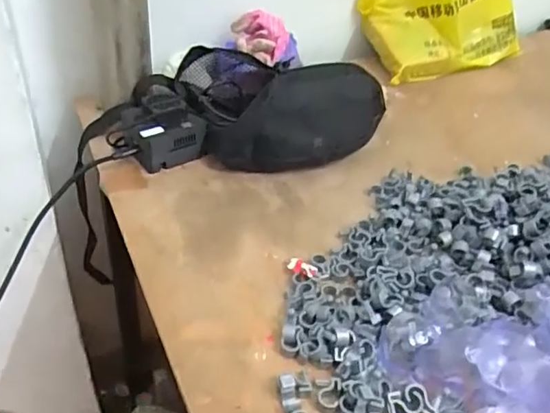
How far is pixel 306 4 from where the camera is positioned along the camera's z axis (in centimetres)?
109.2

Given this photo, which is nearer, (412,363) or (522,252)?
(412,363)

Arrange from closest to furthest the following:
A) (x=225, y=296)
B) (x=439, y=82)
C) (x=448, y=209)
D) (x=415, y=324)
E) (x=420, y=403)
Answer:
1. (x=420, y=403)
2. (x=415, y=324)
3. (x=225, y=296)
4. (x=448, y=209)
5. (x=439, y=82)

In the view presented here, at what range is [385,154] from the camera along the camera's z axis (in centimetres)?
67.0

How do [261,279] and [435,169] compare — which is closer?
[261,279]

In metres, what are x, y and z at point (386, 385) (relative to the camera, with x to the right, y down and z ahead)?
(0.078, 0.127, 0.390)

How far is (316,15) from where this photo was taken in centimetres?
111.8

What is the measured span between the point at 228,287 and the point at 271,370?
0.096m

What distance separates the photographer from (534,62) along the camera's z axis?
0.923 m

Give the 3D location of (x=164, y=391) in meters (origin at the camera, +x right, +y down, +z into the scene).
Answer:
(-0.222, 0.369, 1.066)

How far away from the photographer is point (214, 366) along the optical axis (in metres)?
0.412

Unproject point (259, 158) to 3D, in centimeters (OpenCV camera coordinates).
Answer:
(-1.8, -5.4, 60.5)

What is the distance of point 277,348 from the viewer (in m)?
0.424

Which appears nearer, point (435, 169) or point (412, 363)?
point (412, 363)

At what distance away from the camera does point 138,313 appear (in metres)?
0.987

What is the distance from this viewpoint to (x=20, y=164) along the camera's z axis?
587 mm

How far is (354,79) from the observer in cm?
68.0

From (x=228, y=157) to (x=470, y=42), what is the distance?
0.487 metres

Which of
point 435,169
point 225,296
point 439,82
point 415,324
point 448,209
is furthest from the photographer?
point 439,82

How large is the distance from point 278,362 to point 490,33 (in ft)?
2.269

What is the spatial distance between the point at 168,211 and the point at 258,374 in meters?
0.206

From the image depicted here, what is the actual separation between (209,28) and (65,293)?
56.5 cm

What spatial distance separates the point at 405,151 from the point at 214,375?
0.394 metres
